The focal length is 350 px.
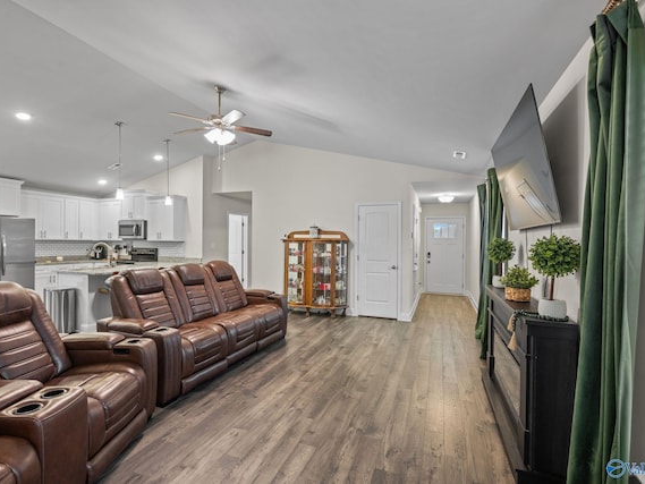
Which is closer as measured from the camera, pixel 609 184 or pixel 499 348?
pixel 609 184

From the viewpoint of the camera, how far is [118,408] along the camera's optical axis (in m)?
1.98

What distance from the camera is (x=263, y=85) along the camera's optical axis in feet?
11.1

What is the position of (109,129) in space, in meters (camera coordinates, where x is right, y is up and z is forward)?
(-3.26, 1.72, 5.23)

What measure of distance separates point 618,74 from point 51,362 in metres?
3.37

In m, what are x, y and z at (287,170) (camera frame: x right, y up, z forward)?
(-0.68, 1.37, 6.65)

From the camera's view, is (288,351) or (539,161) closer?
(539,161)

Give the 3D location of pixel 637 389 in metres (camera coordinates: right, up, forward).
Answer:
(1.31, -0.62, 1.49)

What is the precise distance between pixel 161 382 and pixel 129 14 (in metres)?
2.85

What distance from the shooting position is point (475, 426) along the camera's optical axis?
256cm

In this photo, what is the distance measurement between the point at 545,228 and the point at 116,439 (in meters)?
3.23

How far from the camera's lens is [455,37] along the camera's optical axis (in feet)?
6.51

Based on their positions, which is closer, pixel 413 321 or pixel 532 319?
pixel 532 319

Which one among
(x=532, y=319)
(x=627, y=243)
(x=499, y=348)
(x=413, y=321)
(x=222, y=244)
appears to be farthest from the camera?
(x=222, y=244)

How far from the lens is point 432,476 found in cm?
200

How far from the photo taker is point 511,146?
263 cm

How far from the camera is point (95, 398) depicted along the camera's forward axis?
1874 millimetres

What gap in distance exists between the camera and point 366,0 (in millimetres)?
1811

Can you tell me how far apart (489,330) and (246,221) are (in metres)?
6.97

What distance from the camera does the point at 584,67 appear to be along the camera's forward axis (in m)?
2.00

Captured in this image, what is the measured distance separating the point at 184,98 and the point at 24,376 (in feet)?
12.6

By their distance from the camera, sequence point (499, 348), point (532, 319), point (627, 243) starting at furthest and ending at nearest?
point (499, 348) → point (532, 319) → point (627, 243)

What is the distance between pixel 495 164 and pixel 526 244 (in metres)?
0.78
